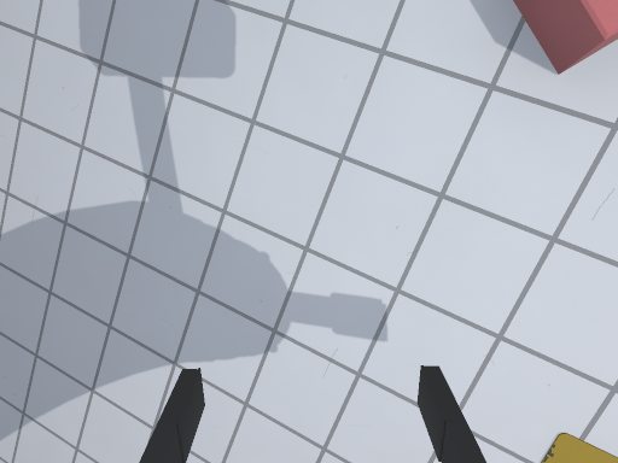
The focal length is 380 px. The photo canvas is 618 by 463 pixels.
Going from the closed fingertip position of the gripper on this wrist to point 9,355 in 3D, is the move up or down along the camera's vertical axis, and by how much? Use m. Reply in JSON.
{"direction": "down", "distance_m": 0.026}

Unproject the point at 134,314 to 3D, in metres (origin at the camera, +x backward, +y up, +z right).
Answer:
(-0.228, -0.049, -0.103)

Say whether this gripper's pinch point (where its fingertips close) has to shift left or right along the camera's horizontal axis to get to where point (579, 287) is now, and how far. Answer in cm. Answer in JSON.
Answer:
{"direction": "right", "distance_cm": 11.2}

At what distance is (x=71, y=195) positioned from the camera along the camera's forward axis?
0.229 metres

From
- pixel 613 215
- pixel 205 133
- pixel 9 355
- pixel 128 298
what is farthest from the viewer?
pixel 9 355

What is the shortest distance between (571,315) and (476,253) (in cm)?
4.6

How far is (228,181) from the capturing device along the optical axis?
0.198 meters

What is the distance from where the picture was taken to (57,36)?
0.216 m

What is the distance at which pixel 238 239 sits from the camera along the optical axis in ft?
0.661

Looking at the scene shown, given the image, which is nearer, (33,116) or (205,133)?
(205,133)

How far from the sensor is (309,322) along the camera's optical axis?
0.644ft

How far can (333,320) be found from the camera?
0.632ft

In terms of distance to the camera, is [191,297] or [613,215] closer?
[613,215]

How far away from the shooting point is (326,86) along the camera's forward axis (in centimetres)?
17.8

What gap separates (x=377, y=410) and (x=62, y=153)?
22.8 cm

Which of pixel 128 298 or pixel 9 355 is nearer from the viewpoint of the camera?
pixel 128 298

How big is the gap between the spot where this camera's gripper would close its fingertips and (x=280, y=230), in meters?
0.077

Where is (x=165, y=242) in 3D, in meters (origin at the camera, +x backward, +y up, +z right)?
(-0.214, -0.006, -0.080)

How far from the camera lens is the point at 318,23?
0.574 feet

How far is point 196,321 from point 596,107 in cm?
21.2

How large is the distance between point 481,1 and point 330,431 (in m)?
0.212

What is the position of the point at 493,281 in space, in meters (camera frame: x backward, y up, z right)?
(-0.169, -0.022, 0.081)

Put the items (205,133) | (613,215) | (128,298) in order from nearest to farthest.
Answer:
1. (613,215)
2. (205,133)
3. (128,298)

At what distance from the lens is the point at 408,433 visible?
0.189m

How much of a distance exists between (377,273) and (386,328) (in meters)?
0.028

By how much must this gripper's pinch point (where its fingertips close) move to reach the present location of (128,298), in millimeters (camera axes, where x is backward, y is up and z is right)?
(-81, 19, -108)
